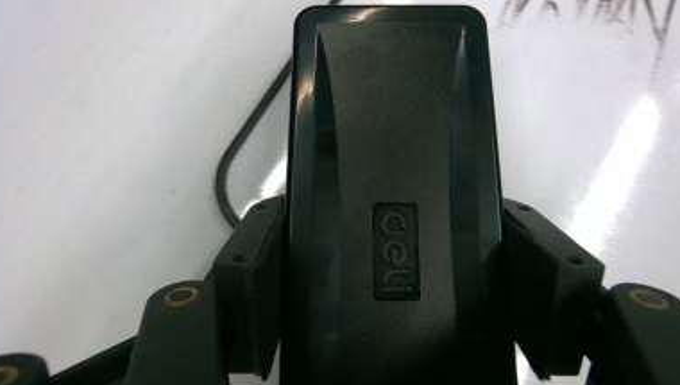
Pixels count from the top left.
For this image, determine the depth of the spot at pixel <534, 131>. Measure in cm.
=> 12.0
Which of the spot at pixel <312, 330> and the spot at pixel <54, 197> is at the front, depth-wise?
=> spot at pixel <312, 330>
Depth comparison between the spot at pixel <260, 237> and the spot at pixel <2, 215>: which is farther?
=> spot at pixel <2, 215>
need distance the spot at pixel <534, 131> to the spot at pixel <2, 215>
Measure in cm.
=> 17.7
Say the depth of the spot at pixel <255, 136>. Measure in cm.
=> 13.0
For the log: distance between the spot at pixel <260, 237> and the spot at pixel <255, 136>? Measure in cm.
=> 6.3
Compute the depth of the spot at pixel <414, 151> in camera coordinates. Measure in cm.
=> 8.1
